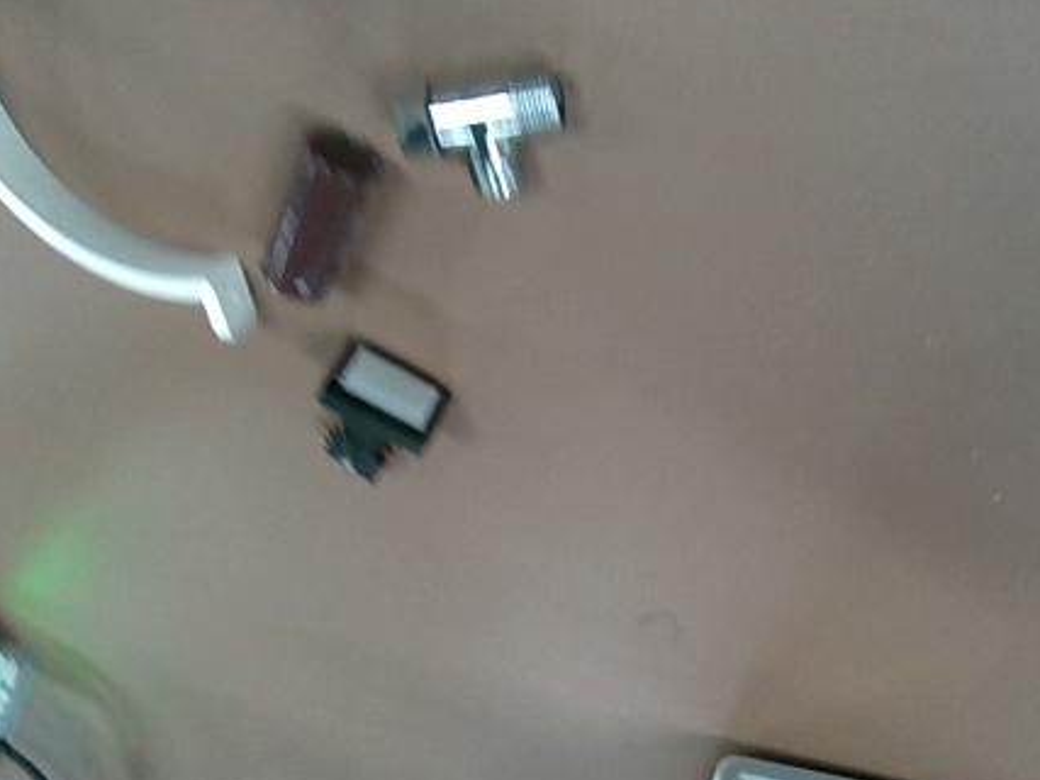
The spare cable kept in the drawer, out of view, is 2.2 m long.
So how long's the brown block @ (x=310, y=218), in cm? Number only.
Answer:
6.5
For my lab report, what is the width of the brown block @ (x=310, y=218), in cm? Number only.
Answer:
2.6
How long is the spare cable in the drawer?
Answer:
The spare cable in the drawer is 2.2 m long.
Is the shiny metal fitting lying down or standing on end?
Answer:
The shiny metal fitting is lying down on its side.
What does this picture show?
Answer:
It shows a few small objects, including a shiny metal T-shaped fitting, a dark reddish-brown piece and a black part with a pale panel, lying on a brownish surface.
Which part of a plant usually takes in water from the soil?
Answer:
The roots usually take in water from the soil.
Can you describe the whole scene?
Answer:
Several small objects lie on a plain brownish surface, mostly toward the upper left, with a curved white piece coming in from the left edge. A green glow shows at the lower left, and part of a pale object peeks in at the bottom right. The image is somewhat blurry, and much of the right side is empty.
